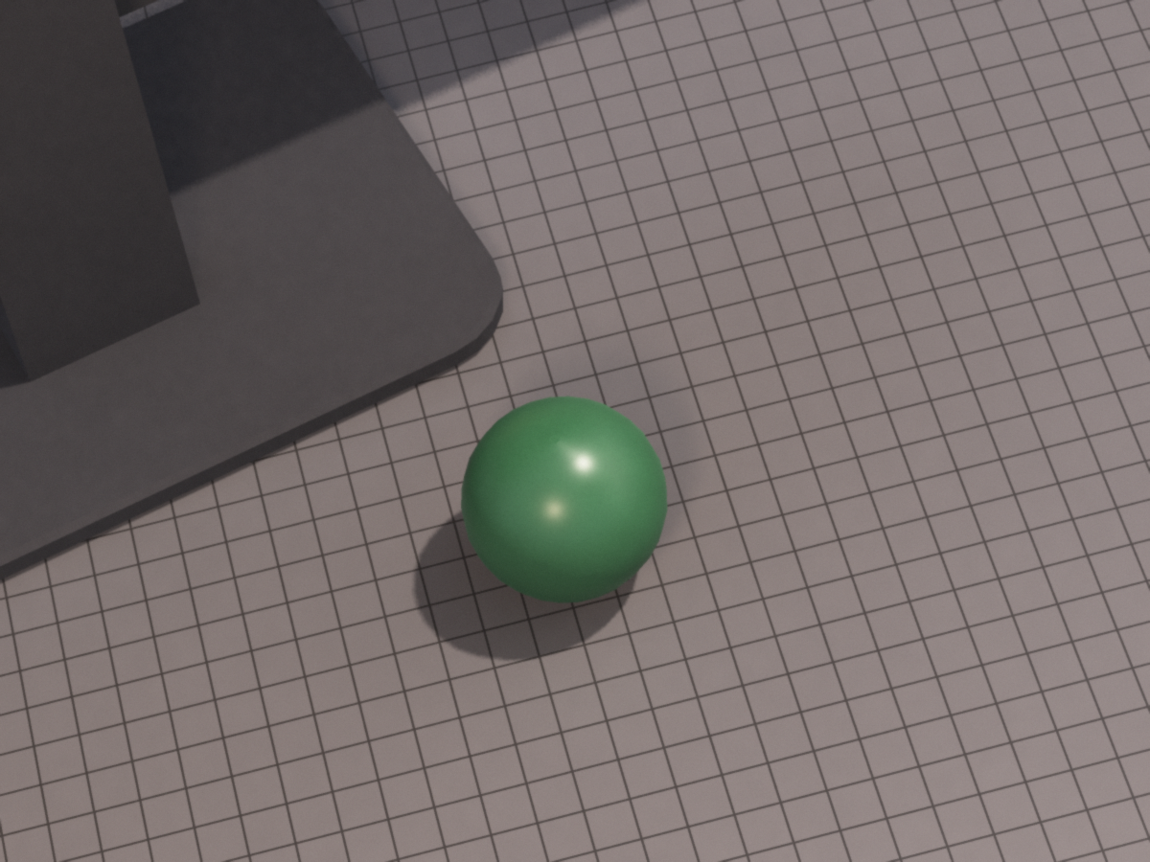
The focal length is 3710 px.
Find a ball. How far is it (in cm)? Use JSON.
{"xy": [563, 499], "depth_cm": 99.3}
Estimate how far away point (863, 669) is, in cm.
101.3
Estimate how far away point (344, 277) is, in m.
1.098
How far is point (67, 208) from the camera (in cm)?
104.0
